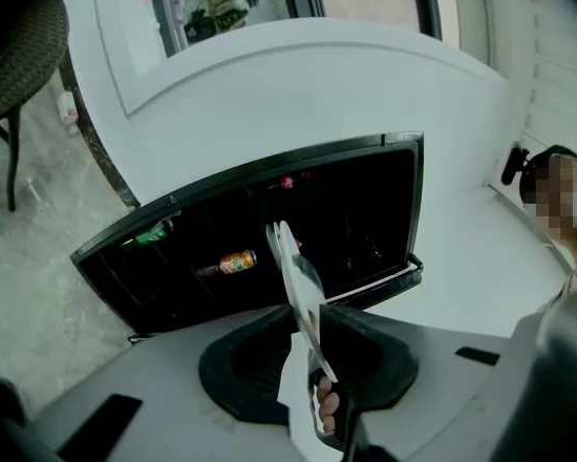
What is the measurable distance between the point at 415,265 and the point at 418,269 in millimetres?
14

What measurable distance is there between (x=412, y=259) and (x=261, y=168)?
451 mm

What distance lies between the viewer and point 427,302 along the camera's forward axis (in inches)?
22.58

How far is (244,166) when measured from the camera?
236mm

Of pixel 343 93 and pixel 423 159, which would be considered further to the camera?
pixel 423 159

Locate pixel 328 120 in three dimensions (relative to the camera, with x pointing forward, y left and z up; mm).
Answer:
(215, -61, 175)

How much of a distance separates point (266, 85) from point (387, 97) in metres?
0.203

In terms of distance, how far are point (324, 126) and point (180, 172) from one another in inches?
9.56

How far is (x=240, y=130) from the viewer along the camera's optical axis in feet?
0.701

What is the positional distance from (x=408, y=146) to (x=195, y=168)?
386 mm

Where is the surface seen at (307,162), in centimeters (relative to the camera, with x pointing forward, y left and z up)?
(24.0, -3.0, 11.0)

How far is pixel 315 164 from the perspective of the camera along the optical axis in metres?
0.243

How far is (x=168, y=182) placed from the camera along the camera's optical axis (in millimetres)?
232

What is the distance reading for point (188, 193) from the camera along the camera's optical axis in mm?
241

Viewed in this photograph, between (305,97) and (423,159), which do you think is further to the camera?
(423,159)

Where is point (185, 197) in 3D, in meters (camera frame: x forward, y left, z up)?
(0.243, 0.175, 0.055)

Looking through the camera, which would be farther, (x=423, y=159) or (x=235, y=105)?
(x=423, y=159)

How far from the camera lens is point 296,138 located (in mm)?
225

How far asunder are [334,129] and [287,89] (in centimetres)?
9.4

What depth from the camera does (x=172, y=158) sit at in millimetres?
218

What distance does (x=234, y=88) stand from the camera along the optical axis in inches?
7.30
